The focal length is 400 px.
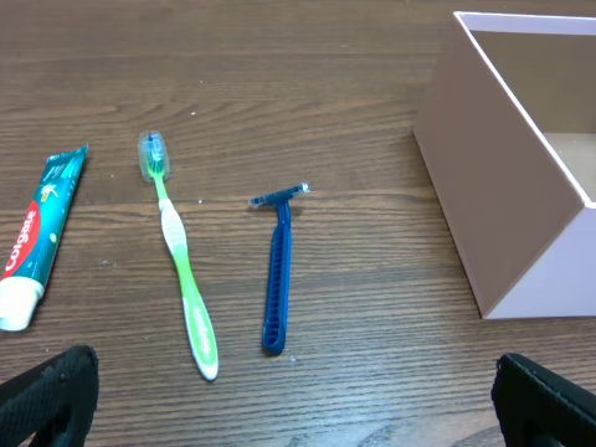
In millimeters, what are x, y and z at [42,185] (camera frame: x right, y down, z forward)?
(-170, -25, 268)

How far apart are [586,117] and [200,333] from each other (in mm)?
361

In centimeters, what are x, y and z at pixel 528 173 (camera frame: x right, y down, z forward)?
(11.8, -2.6, 20.5)

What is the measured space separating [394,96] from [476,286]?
21.7cm

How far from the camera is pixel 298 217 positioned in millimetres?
282

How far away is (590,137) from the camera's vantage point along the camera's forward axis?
14.20 inches

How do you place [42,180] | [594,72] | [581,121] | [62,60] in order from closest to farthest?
[42,180], [594,72], [581,121], [62,60]

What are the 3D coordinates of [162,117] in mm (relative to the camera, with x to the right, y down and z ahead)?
(-118, -92, 349)

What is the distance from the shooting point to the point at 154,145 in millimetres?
293

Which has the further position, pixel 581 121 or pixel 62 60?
pixel 62 60

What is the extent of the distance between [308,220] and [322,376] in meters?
0.109

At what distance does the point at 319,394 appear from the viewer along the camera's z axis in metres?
0.205

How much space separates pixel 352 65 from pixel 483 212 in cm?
25.0

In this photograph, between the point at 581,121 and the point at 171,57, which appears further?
the point at 171,57

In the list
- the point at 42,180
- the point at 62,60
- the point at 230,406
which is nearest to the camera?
the point at 230,406

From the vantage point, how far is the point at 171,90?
0.377 meters

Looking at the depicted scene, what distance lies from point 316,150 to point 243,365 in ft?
0.602

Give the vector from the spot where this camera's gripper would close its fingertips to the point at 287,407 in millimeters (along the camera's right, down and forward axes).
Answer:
(-5, 58, 105)

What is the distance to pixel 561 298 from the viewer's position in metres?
0.223

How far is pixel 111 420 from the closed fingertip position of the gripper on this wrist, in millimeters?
145

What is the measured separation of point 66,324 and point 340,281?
15.9 centimetres

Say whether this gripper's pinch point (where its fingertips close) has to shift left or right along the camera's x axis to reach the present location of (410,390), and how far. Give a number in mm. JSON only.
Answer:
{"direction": "right", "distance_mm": 59}

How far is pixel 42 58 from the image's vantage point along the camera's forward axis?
400 millimetres

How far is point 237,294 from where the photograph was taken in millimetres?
240

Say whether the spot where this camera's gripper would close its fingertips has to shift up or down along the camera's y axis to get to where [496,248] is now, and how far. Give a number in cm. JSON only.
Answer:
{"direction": "up", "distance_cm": 2.0}

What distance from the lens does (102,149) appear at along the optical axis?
31.7cm

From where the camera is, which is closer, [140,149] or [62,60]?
[140,149]
